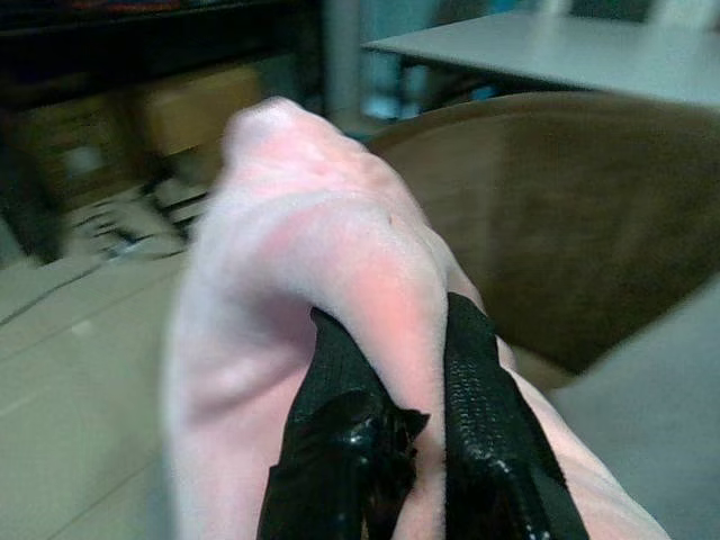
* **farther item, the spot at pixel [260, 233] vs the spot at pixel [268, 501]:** The spot at pixel [260, 233]
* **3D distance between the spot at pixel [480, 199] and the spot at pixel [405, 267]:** 637 millimetres
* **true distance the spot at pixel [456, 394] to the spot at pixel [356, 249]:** 27 millimetres
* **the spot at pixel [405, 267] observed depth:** 71 millimetres
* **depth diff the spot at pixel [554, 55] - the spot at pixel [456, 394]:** 836 millimetres
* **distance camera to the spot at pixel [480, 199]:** 677 millimetres
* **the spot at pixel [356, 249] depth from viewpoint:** 74 millimetres
